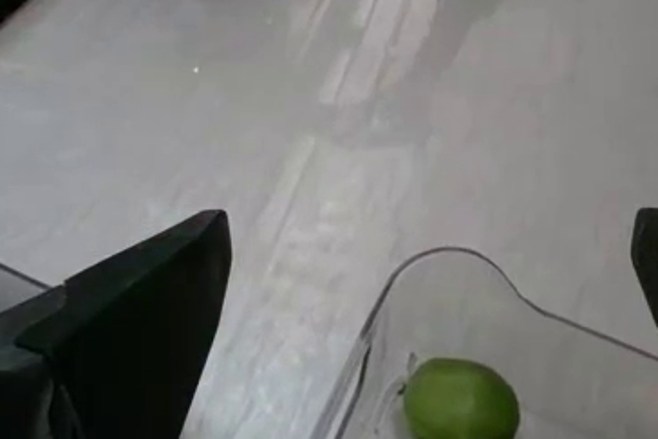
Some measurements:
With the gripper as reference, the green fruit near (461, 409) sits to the right.
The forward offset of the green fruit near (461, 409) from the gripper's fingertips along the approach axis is 10.1 cm.
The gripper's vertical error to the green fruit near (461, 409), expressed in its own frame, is 14.2 cm down.
